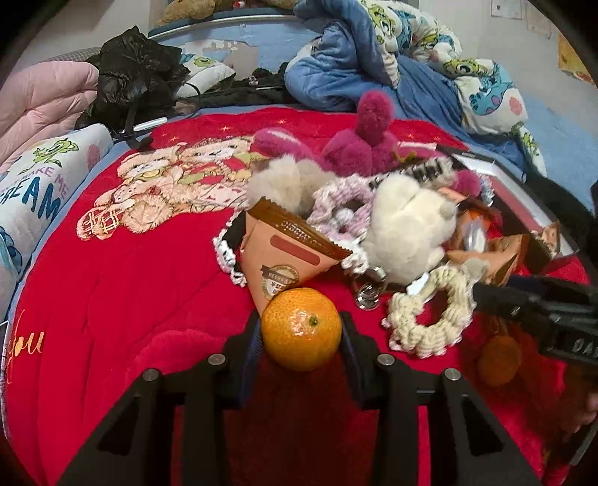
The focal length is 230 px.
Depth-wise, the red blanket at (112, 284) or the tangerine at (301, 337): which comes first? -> the tangerine
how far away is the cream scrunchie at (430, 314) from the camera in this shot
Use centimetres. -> 14.9 cm
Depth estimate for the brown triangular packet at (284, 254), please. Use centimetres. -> 10.1 cm
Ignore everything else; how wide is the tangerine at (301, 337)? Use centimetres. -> 3.6 cm
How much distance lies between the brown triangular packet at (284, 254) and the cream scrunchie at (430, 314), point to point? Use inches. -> 4.9 in
